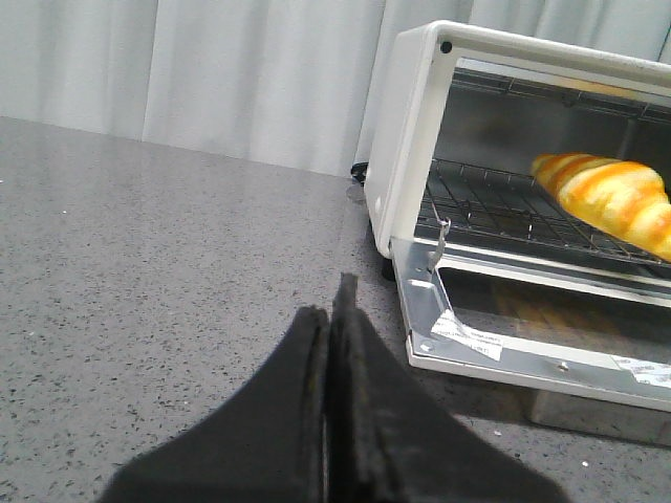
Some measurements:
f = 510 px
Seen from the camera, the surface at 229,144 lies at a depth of 75.8cm.
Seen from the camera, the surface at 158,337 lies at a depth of 29.4cm.
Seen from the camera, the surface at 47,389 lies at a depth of 23.9cm.
